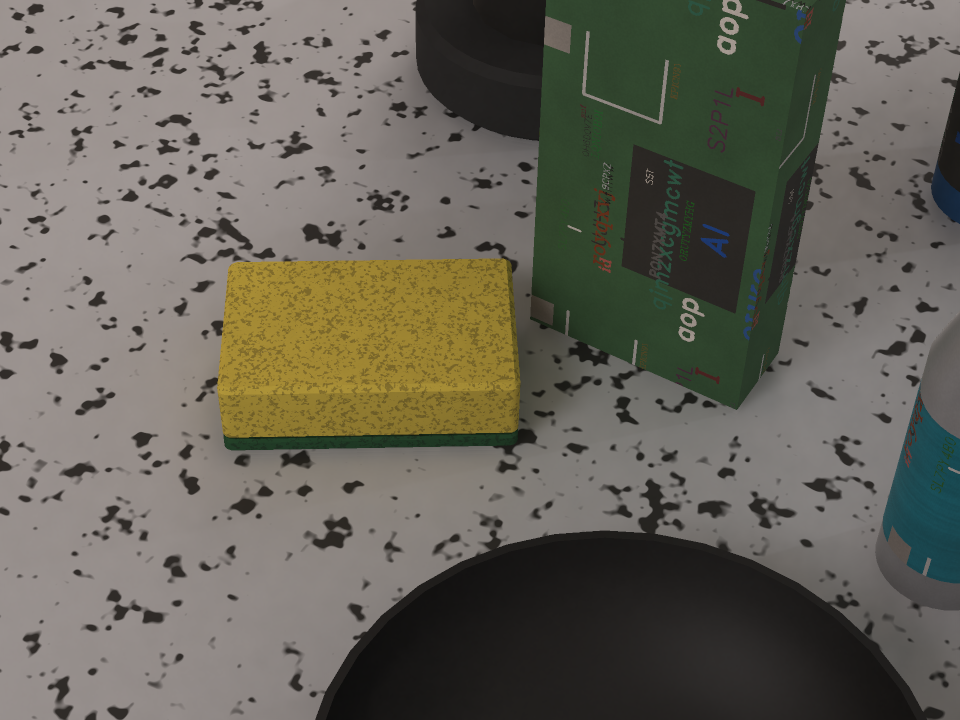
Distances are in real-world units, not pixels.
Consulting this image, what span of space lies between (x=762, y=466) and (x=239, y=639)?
0.656ft

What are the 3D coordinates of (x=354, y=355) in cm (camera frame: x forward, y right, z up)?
(63.3, -4.5, 0.2)

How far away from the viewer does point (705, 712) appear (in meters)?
0.556

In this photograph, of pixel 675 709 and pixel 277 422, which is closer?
pixel 675 709

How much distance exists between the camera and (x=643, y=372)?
2.214 feet

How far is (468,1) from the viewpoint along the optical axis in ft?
2.592

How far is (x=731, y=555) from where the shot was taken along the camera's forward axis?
0.556m

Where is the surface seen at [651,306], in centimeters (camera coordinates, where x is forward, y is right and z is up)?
(65.1, 6.4, 2.0)

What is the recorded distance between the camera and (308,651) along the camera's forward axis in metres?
0.581

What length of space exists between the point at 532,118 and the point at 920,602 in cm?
28.0

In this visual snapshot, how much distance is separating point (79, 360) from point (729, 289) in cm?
24.9

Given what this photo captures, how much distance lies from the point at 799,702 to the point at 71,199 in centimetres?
37.8

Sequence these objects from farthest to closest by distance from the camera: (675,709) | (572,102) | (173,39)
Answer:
(173,39) > (572,102) > (675,709)

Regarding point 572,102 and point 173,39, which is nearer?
point 572,102

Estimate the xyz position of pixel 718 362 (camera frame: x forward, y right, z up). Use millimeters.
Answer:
(650, 88, -1)

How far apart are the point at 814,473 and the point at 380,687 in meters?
0.194

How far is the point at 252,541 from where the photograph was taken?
613mm

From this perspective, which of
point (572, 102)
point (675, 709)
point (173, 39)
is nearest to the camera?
point (675, 709)

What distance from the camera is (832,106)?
2.615ft

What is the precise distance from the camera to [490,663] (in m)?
0.558

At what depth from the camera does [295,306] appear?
65.1 centimetres

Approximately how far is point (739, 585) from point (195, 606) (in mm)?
183
